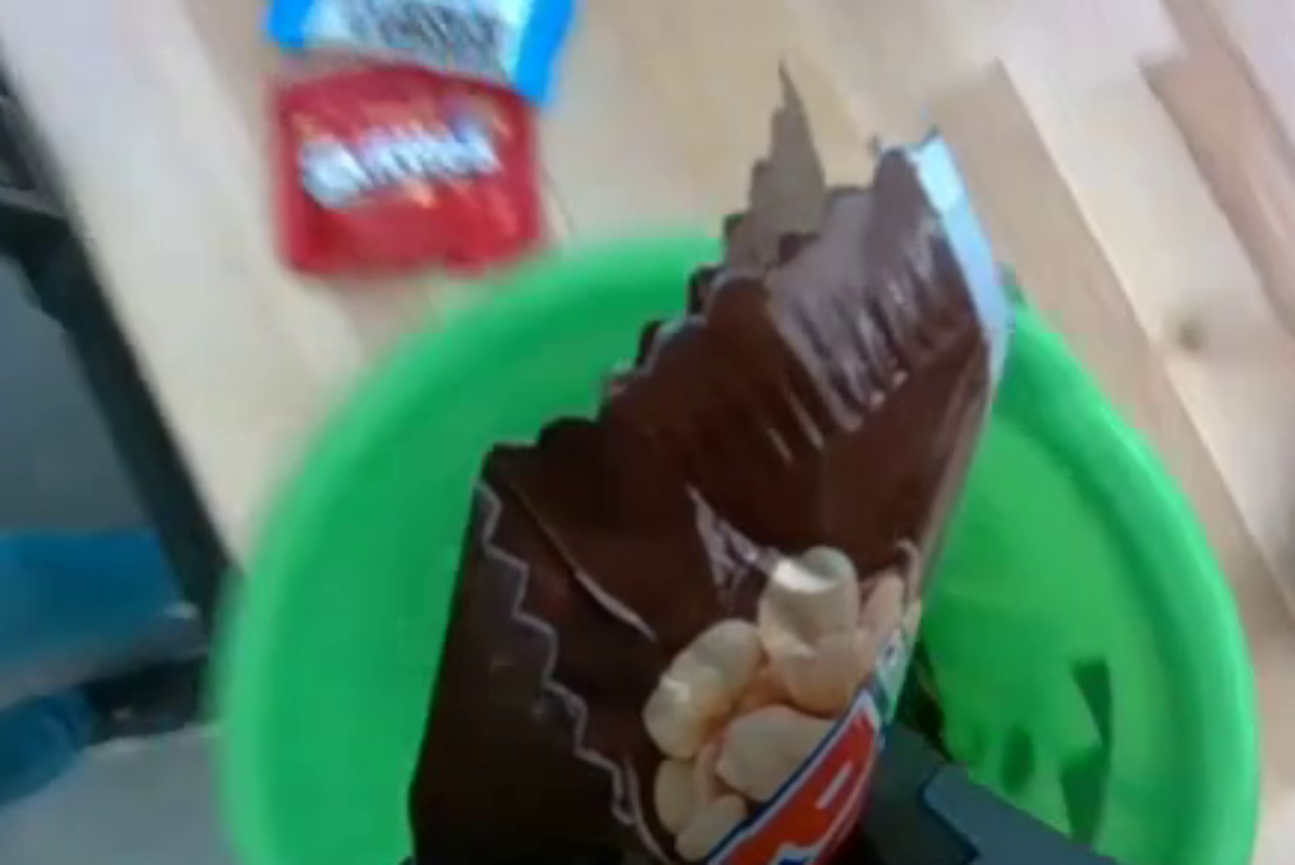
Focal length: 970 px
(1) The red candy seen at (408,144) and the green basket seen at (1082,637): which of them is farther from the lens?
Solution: The red candy
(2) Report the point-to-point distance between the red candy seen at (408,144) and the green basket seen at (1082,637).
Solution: 23.2cm
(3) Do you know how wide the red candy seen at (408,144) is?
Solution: 8.0cm
